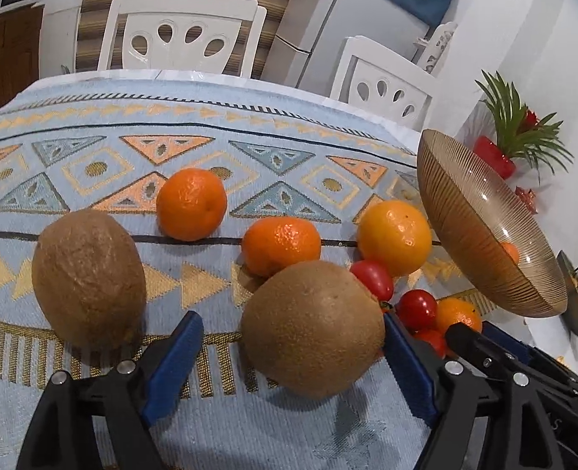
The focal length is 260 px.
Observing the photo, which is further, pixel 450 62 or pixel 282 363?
pixel 450 62

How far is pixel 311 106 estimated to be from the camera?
403mm

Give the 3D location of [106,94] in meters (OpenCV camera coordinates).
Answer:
(-0.217, -0.170, 0.222)

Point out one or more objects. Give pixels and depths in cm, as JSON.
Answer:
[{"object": "brown kiwi", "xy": [310, 327], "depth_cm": 8.5}]

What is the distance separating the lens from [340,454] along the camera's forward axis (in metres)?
0.093

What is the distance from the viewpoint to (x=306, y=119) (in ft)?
1.044

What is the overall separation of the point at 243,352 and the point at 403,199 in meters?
0.234

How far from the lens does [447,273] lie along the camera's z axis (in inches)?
8.54

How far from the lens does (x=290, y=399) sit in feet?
0.356

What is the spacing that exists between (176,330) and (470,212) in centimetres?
19.8

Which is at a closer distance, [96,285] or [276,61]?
[96,285]

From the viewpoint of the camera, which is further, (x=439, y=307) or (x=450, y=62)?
(x=450, y=62)

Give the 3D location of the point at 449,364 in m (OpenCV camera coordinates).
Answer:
(0.055, 0.043, 0.069)

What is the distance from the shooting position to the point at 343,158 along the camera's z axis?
27.3cm

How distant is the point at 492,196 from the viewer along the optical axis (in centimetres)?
31.4

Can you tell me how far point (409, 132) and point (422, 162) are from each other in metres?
0.440

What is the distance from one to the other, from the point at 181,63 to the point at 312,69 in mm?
675

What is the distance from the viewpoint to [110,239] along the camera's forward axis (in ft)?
0.281
